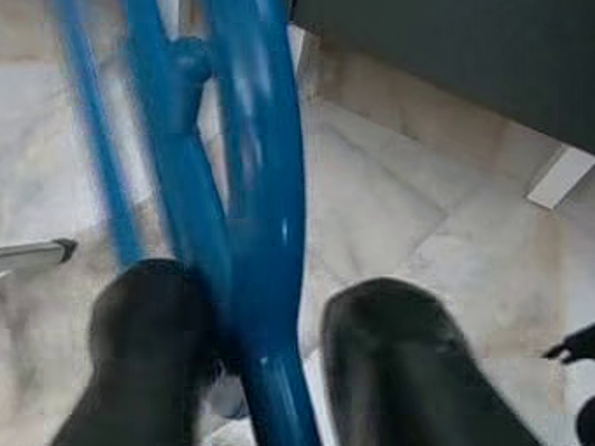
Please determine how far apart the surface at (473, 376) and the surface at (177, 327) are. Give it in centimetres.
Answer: 3.3 cm.
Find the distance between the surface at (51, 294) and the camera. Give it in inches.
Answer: 32.4 in.
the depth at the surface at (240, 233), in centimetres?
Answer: 8.9 cm.
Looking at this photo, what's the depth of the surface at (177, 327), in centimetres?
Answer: 8.2 cm.
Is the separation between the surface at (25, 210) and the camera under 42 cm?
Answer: No.
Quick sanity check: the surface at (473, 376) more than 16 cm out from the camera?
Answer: No.
